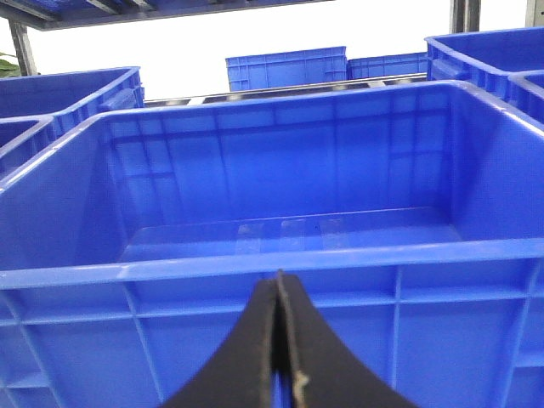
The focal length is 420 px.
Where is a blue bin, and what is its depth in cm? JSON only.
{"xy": [324, 64], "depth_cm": 141.8}
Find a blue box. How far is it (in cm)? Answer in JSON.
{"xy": [401, 64], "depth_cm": 167.9}
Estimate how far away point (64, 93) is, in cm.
80.2
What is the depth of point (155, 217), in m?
0.547
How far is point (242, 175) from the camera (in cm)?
51.7
